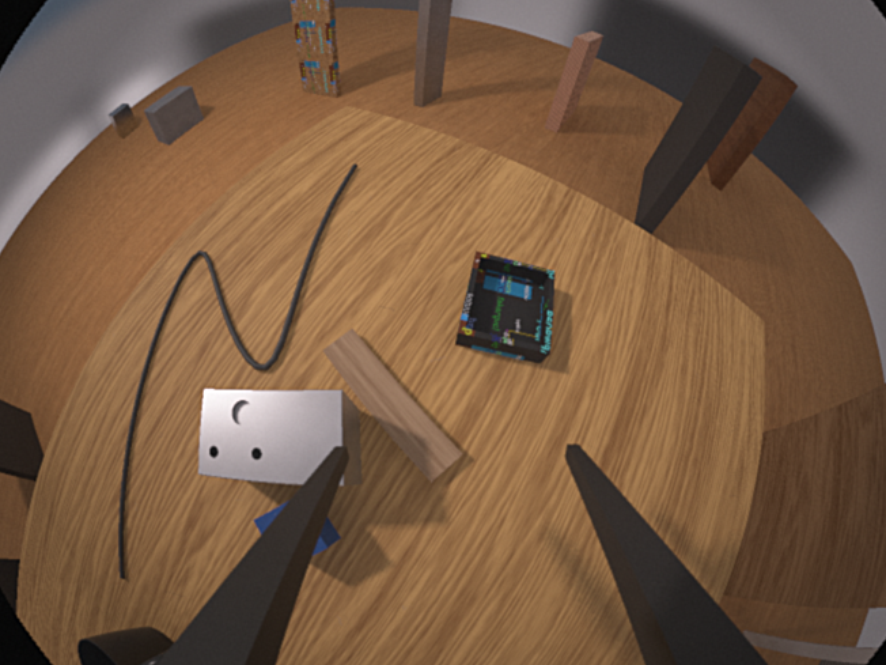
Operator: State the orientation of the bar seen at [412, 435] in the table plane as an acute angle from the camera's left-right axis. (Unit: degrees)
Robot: 48
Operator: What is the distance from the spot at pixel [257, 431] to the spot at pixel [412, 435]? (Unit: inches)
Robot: 3.6
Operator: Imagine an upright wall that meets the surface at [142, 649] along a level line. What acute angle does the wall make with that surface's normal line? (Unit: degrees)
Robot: 86
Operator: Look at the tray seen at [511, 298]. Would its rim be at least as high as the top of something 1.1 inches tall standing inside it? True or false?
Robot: false
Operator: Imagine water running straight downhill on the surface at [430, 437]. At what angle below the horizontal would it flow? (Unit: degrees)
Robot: 0
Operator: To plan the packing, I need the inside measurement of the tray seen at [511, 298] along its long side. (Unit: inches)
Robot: 2.4
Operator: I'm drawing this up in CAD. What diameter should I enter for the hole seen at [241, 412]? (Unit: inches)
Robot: 0.5
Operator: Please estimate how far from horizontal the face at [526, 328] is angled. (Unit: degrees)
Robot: 0
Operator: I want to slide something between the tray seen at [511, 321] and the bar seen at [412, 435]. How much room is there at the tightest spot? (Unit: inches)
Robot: 1.9
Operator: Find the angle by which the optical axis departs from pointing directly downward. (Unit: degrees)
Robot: 25
